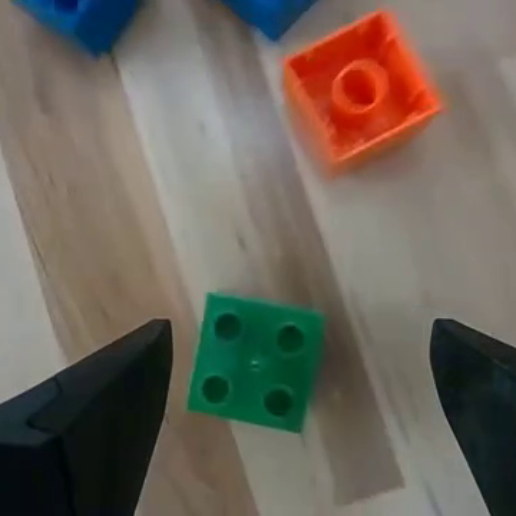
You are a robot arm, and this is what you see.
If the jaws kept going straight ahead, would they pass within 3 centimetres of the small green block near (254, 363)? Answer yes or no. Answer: yes
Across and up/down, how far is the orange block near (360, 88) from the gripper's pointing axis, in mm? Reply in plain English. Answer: To line the gripper up with the orange block near (360, 88) in its own frame, it should move 16 millimetres to the right and 57 millimetres up.
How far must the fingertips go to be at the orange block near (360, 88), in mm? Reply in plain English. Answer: The distance separating the orange block near (360, 88) from the fingertips is 71 millimetres.
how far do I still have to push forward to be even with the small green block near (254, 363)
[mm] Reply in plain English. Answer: To be level with the small green block near (254, 363), the gripper must still advance 9 millimetres.
